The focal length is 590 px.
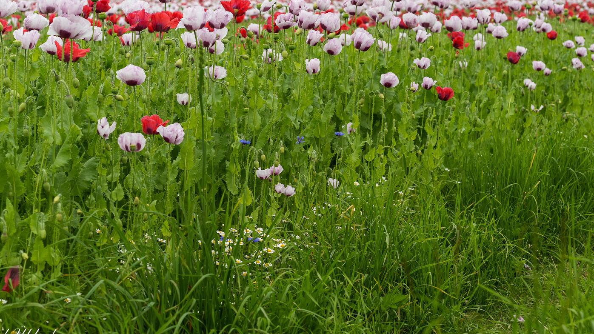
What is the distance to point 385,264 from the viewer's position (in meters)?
2.49

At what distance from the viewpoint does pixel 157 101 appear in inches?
137

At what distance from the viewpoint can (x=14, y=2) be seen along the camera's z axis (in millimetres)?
3039

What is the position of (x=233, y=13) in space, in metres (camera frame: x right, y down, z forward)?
(-0.35, -0.86, 3.37)

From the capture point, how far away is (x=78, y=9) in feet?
9.08

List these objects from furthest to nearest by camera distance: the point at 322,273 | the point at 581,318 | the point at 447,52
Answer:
1. the point at 447,52
2. the point at 322,273
3. the point at 581,318

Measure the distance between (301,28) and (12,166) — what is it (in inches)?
72.8

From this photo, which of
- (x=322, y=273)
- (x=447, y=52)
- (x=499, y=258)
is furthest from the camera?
(x=447, y=52)

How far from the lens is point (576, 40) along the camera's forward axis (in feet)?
18.5

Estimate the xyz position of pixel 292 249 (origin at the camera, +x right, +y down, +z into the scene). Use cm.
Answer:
(-2, 36, 262)

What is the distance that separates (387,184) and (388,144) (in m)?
1.01

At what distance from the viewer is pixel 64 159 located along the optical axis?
2.52 metres

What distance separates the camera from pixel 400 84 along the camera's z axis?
4339 millimetres

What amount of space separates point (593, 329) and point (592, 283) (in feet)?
2.05

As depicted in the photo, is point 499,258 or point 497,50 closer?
point 499,258

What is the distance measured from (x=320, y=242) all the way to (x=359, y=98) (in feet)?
5.54

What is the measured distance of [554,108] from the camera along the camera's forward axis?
4813 mm

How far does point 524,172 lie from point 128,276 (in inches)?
83.4

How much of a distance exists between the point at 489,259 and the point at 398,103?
1.63 m

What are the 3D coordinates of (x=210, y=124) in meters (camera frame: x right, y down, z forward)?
(-0.43, -0.22, 3.01)

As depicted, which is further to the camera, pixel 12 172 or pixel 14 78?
pixel 14 78

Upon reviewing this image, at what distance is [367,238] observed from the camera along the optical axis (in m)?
2.58

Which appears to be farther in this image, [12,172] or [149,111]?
[149,111]
